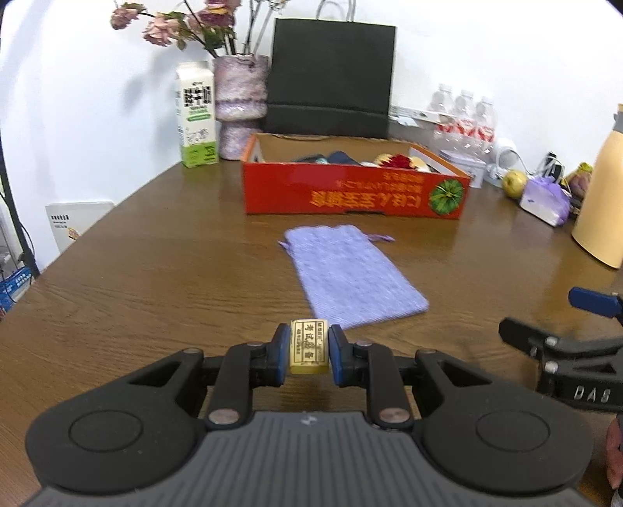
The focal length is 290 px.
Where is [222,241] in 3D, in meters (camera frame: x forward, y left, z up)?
(0.315, 0.099, 0.021)

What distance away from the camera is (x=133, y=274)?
256 mm

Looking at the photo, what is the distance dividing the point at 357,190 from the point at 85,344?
34.6 centimetres

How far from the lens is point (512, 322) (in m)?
0.151

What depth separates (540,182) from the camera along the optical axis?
0.449 meters

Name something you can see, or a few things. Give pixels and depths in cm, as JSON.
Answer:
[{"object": "red box", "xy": [351, 191], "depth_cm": 36.5}, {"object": "brown tabletop", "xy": [156, 281], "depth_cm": 25.0}, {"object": "purple pouch", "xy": [351, 277], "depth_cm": 26.3}, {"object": "black bag", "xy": [331, 78], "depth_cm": 50.3}, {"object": "milk carton", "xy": [197, 117], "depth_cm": 51.4}]

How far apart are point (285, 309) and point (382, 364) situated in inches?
5.96

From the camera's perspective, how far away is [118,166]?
2.390ft

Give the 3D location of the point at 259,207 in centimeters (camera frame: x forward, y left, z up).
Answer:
(36.6, 6.5, 6.8)

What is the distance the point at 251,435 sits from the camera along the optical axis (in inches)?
2.07

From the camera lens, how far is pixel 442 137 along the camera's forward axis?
1.965ft

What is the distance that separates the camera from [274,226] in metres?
0.349

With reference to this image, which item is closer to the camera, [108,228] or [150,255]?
[150,255]

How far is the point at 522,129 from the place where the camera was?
59.5 cm

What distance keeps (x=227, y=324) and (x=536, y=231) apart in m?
0.527

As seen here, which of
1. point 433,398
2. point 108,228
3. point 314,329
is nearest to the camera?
point 433,398

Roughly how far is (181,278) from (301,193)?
0.183 m

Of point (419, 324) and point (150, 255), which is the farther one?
point (150, 255)
